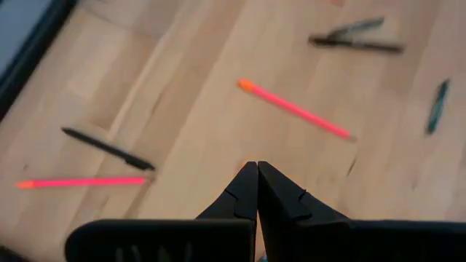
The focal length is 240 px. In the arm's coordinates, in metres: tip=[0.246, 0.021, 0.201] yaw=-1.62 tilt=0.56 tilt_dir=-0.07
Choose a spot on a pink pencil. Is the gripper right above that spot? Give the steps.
Pink pencil: at (246, 84)
Spot straight below the gripper: (241, 179)
Offset right in the image ~ 0.008 m
Offset up in the image ~ 0.138 m
Image right, in the arm's axes = (cos(yaw), sin(yaw)) = (cos(-1.62), sin(-1.62)) = (-0.049, -0.999)
Image up, in the arm's axes = (-sin(yaw), cos(yaw)) = (0.999, -0.049)
Move = offset right * image right + offset up * image up = 0.008 * (-0.049, -0.999) + 0.138 * (0.999, -0.049) = (0.137, -0.015) m
Goal = tip + move = (0.246, 0.021) + (0.137, -0.015) = (0.383, 0.006) m
Distance to move = sqrt(0.137**2 + (-0.015)**2) = 0.138 m
Lined up (within 0.02 m)? 0.138 >= 0.02, so no
